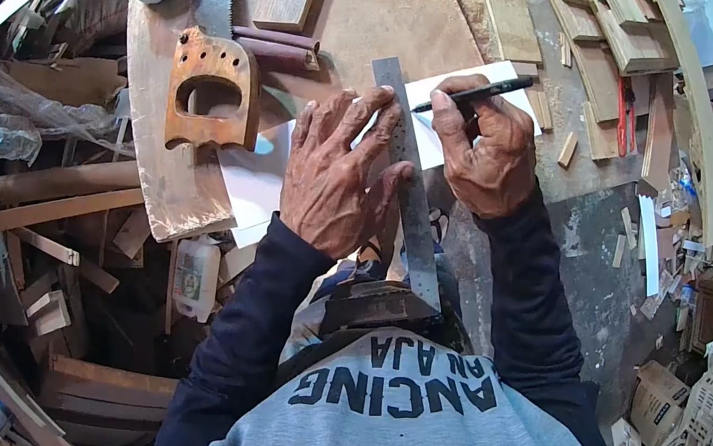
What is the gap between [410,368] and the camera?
0.964 feet

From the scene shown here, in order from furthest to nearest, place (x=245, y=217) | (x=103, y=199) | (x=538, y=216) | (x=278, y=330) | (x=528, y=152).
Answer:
1. (x=103, y=199)
2. (x=245, y=217)
3. (x=278, y=330)
4. (x=538, y=216)
5. (x=528, y=152)

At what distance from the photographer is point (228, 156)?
0.29 metres

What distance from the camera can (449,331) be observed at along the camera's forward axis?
0.43m

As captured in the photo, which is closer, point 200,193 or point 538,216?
point 538,216

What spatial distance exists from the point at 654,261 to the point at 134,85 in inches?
81.51

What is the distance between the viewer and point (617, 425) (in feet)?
3.90

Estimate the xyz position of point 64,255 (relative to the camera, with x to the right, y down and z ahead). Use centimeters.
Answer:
(-70.9, 8.6, 56.5)

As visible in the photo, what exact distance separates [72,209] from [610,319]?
7.704 ft

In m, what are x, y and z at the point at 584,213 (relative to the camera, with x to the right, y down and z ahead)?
(1.034, -0.038, 1.242)

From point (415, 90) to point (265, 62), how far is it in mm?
156

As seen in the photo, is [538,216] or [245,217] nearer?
[538,216]

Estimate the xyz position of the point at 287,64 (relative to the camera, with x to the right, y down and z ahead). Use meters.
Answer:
(-0.067, -0.153, 0.290)

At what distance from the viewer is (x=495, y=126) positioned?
0.20 meters

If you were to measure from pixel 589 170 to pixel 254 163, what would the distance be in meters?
0.44

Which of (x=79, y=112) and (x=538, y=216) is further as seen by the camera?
(x=79, y=112)

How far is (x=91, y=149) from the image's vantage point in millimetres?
968

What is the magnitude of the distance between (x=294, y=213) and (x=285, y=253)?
32mm

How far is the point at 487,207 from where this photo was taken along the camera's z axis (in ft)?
0.75

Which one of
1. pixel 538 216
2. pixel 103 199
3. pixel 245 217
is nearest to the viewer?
pixel 538 216

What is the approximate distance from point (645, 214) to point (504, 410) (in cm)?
162.1

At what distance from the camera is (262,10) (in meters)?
0.28

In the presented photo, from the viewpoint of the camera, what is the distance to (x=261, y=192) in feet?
0.97
